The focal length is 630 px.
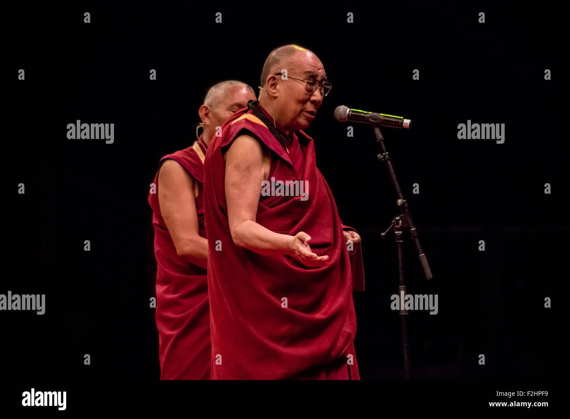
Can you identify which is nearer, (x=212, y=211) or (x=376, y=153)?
(x=212, y=211)

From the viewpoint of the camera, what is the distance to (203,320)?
7.56ft

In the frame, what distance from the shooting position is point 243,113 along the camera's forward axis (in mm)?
1953

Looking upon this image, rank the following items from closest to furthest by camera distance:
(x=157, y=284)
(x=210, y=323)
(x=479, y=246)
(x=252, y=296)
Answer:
(x=252, y=296) → (x=210, y=323) → (x=157, y=284) → (x=479, y=246)

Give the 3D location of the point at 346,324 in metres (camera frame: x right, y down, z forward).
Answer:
(0.18, 0.34, 1.86)

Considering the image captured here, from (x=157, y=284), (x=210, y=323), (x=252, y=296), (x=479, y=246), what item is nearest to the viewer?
(x=252, y=296)

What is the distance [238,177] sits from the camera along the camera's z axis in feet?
5.59

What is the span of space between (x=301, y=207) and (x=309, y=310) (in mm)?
294

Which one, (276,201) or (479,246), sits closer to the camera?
(276,201)

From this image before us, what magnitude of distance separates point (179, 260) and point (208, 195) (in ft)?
2.01

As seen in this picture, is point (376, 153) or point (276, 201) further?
point (376, 153)

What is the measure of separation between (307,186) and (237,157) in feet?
0.74

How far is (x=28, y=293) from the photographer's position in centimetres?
279

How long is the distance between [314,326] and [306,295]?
0.09 m

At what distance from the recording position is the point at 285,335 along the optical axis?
174cm

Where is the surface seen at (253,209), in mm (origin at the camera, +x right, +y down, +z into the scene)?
(-84, 1, 1681)

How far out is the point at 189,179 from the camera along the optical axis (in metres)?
2.37

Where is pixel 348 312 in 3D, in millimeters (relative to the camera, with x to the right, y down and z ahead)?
(189, 305, 1876)

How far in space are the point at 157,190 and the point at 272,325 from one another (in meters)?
0.95

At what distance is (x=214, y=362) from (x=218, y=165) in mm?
560

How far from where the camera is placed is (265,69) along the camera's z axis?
77.5 inches

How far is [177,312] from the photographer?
235 centimetres

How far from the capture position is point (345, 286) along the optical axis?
186cm
